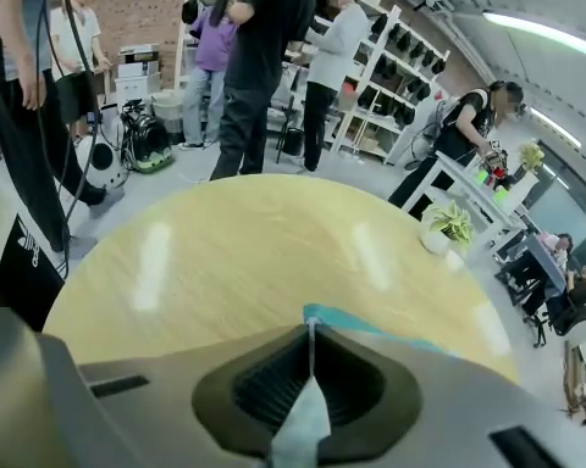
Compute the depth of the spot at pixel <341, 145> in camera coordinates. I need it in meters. roughly 2.434 meters
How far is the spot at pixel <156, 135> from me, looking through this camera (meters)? roughly 1.149 meters
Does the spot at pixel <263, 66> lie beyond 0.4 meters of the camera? yes
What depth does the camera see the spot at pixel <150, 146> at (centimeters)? roughly 114.2 centimeters
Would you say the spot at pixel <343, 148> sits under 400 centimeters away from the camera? yes
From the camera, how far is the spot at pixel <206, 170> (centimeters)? roughly 149.3 centimeters
